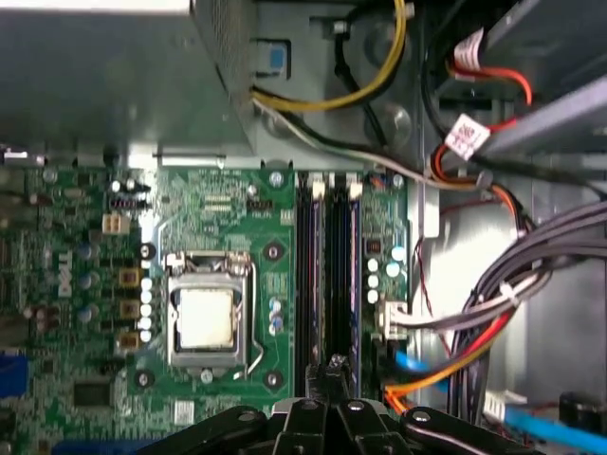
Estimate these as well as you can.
What depth would a depth sensor at the camera report for the green motherboard at (229, 209)?
Answer: Measured from the camera, the green motherboard at (229, 209) is 22.3 cm away.
Range to the silver processor socket at (204, 318)?
Answer: The depth of the silver processor socket at (204, 318) is 21.5 cm.
How far does the green motherboard at (229, 209) sit from the silver processor socket at (204, 318)?
Answer: Taking depth into account, the silver processor socket at (204, 318) and the green motherboard at (229, 209) are 6.5 cm apart.
farther from camera: the spot at (440, 351) than the spot at (464, 117)? True or false?
Answer: true
Out of the spot at (587, 336) and the spot at (338, 185), which is closer in?
Answer: For the spot at (587, 336) versus the spot at (338, 185), closer to the camera is the spot at (338, 185).
What's the distance between the spot at (283, 233) and the spot at (90, 332)?
Answer: A string stretched from the spot at (283, 233) to the spot at (90, 332) would measure 12.6 cm.
From this vantage point, how far off is the spot at (371, 175)?
Answer: Measured from the camera, the spot at (371, 175) is 22.0 cm away.
